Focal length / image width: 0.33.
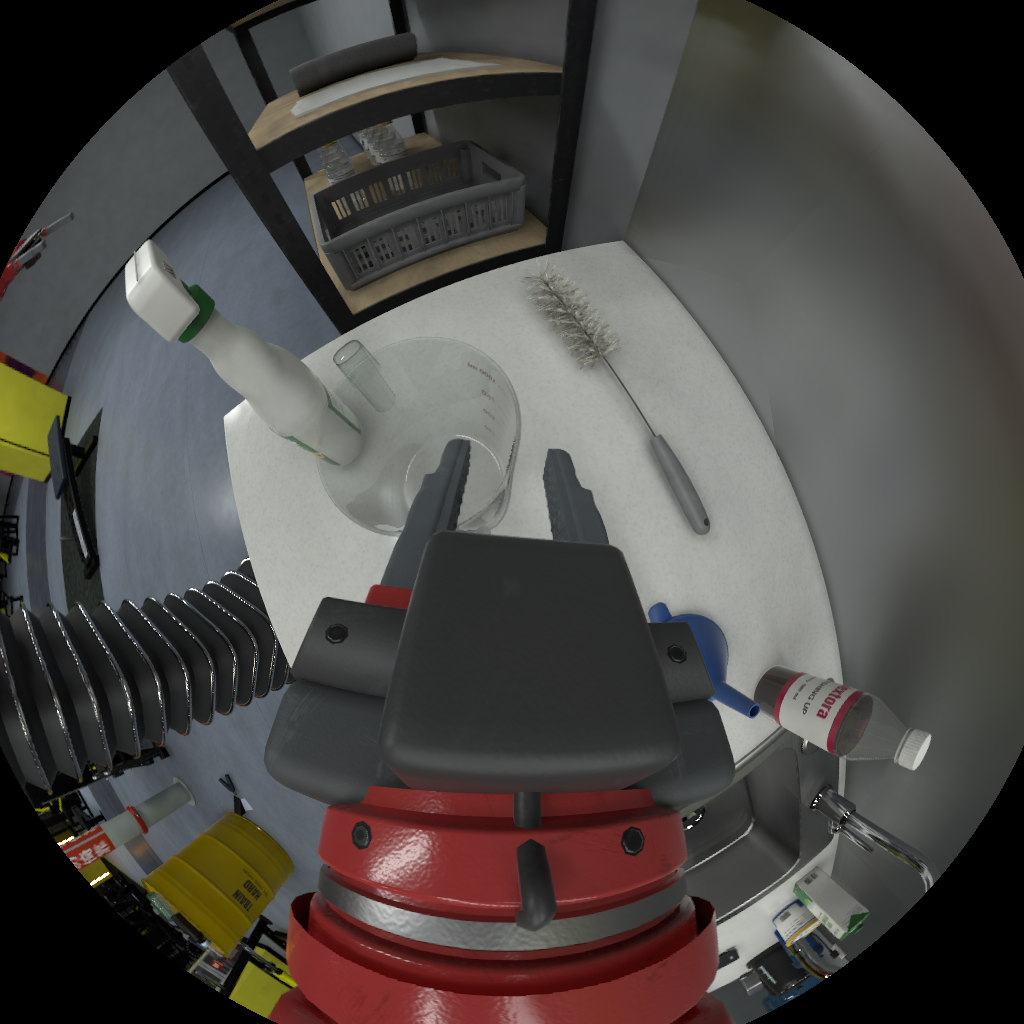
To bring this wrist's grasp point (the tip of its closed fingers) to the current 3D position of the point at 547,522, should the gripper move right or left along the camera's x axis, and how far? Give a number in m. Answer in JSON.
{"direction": "right", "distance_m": 0.035}

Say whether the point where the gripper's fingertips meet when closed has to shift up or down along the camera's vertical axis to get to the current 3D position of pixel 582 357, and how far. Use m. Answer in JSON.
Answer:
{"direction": "up", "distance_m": 0.141}

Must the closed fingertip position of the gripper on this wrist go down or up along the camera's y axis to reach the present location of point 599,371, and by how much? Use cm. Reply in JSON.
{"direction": "up", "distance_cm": 12.4}

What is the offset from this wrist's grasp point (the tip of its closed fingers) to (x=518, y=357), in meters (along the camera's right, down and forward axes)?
(0.009, -0.138, 0.170)

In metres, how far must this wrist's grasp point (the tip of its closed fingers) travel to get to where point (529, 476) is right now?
0.15

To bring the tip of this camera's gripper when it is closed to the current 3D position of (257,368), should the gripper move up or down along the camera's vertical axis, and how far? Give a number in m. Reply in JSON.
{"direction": "up", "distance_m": 0.071}

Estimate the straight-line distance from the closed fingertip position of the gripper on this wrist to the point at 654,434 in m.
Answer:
0.20

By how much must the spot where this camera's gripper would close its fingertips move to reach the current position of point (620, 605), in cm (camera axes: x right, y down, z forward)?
(1.6, 3.8, -12.5)

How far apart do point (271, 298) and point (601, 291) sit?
7.069ft

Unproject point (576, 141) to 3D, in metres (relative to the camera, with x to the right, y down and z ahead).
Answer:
(0.095, -0.547, 0.277)

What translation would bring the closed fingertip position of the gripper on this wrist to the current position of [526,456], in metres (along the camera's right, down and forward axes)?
(0.016, -0.027, 0.155)

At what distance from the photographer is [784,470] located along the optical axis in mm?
322

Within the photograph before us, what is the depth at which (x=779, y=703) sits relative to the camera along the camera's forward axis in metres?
0.24

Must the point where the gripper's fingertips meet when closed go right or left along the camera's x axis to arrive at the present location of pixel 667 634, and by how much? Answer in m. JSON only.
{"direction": "right", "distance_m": 0.035}

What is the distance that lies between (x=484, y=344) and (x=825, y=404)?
14.62 inches

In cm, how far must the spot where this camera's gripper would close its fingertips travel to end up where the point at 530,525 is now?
15.2

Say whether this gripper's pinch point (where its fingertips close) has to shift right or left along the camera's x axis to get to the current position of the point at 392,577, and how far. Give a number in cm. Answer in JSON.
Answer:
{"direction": "left", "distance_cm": 2.9}

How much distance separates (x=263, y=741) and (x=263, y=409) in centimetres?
182.1

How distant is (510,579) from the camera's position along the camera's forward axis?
0.04 m

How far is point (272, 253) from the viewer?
1480 mm
